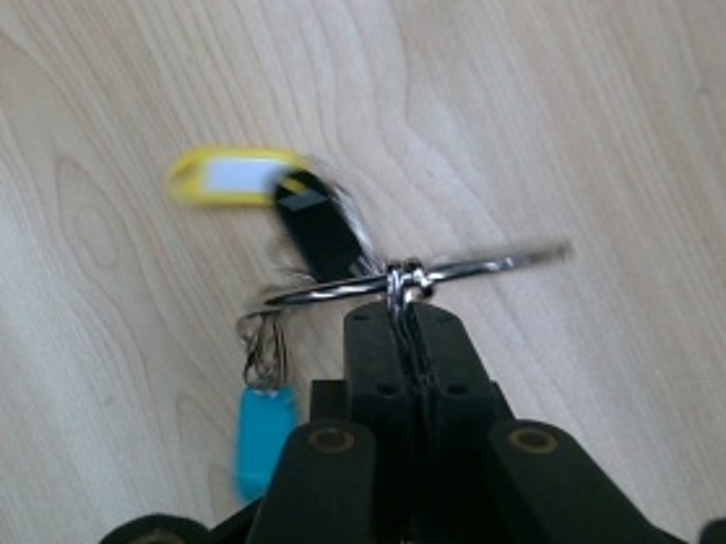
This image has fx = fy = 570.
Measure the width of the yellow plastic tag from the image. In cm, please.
1.9 centimetres

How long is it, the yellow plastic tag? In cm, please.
4.0 centimetres

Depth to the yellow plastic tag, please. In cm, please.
20.0 centimetres

